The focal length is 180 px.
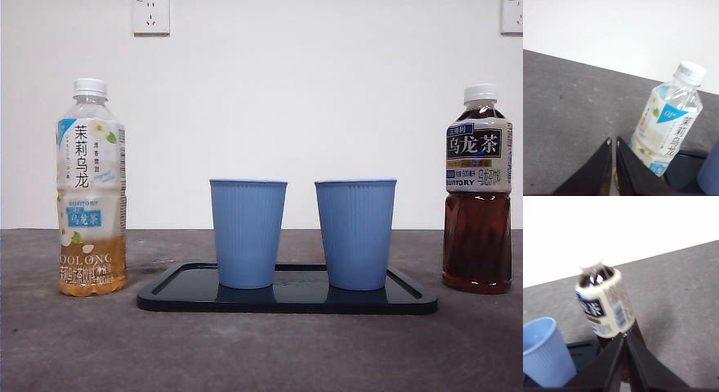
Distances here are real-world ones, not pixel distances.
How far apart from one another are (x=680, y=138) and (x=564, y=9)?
588 millimetres

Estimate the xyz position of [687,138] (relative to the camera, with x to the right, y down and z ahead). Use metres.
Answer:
(0.173, 0.105, 0.489)

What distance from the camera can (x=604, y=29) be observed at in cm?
67.1

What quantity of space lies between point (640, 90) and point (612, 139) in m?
0.30

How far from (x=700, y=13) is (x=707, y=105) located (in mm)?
343

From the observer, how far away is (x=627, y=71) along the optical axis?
30.23 inches

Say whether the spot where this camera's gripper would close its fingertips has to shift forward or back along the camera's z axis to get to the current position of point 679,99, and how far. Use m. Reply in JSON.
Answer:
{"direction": "forward", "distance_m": 0.090}

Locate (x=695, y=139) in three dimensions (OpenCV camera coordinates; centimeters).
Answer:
(19.5, 11.0, 49.7)

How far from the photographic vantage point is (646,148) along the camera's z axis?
0.24m

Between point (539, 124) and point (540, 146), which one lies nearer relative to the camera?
point (540, 146)

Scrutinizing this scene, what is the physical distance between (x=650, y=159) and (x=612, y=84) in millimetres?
417

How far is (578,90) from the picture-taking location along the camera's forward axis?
1.740 feet

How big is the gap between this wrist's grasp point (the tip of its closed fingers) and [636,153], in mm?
139

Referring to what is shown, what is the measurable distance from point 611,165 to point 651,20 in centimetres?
66.3

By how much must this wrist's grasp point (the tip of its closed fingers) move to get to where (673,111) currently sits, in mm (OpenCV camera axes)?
(61, -15, 85)

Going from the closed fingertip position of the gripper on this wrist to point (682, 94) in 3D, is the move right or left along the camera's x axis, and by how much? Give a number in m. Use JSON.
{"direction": "right", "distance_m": 0.073}

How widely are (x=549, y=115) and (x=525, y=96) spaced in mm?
87

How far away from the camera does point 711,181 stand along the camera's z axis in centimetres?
32.6

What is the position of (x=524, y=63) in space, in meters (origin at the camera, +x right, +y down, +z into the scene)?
(-0.300, -0.106, 0.567)

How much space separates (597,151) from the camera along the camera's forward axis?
101 millimetres

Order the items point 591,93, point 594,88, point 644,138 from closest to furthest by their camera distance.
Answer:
1. point 644,138
2. point 591,93
3. point 594,88

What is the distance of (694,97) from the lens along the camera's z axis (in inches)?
8.63

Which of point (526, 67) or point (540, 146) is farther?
point (526, 67)

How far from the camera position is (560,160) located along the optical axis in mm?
308

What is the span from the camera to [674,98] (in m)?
0.21

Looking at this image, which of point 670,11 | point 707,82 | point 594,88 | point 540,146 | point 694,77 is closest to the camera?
point 694,77

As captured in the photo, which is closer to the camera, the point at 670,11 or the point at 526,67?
the point at 526,67
